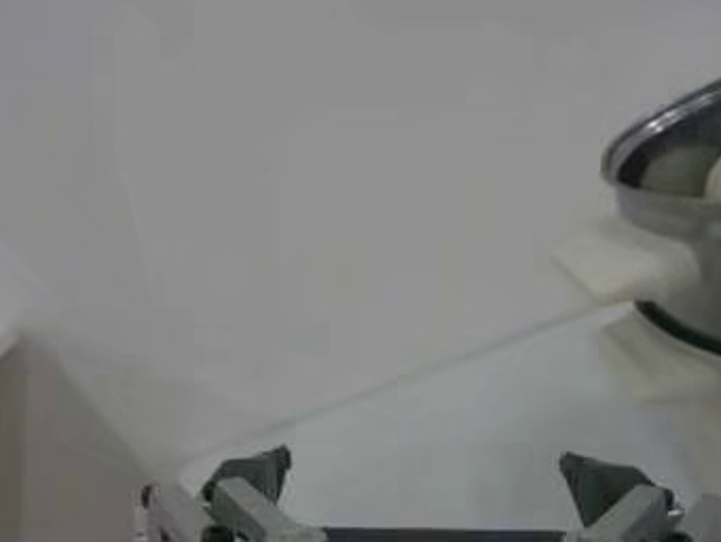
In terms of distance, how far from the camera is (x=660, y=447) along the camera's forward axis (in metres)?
0.472

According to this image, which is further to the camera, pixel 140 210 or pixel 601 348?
pixel 140 210

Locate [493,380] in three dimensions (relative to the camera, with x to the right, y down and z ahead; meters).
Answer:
(0.122, 0.100, 0.631)

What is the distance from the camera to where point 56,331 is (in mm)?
696

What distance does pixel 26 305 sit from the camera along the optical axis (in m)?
0.690

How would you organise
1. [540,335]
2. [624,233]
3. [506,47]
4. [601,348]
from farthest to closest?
[540,335], [506,47], [601,348], [624,233]

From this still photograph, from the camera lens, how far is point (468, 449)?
1.815 feet

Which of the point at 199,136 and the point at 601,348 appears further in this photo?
the point at 199,136

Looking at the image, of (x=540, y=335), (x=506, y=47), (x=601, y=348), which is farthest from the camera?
(x=540, y=335)

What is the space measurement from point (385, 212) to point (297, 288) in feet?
0.369

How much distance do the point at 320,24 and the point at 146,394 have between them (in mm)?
395

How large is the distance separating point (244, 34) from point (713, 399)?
1.551ft

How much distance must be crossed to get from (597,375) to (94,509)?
542mm

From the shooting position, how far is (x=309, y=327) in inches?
26.92

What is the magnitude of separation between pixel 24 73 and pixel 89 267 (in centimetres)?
17.9

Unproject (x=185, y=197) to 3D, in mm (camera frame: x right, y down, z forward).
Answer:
(-160, -66, 654)

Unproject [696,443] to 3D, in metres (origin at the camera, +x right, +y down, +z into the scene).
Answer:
(0.191, 0.098, 0.381)

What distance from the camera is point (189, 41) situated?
616 mm

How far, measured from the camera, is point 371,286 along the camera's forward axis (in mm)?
670

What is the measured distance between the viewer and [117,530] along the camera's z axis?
758 millimetres

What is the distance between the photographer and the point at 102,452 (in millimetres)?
731

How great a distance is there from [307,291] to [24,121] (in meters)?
0.293

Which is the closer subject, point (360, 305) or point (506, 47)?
point (506, 47)
